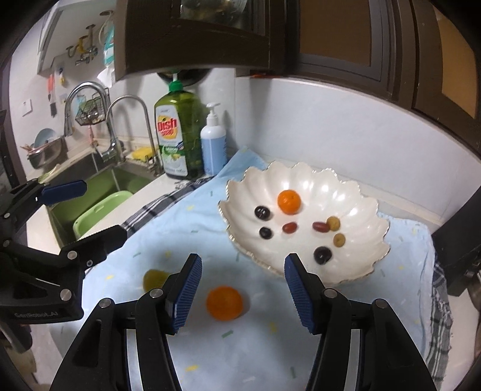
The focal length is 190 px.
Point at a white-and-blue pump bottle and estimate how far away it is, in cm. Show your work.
Location: (213, 141)
Edge pixels: (200, 140), (226, 138)
Apparent size = √((226 - 200)² + (140 - 138)²) = 26 px
Physical size ≈ 5.9 cm
Distance = focal length · physical size / apparent size = 190 · 5.9 / 26 = 43.1 cm
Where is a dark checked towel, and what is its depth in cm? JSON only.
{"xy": [156, 207], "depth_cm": 36.3}
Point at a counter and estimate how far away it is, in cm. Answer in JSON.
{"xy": [120, 210], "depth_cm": 36.7}
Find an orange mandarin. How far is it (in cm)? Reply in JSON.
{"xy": [224, 302], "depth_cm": 19.3}
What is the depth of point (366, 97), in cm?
25.1
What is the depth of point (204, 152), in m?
0.42
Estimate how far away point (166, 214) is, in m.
0.34
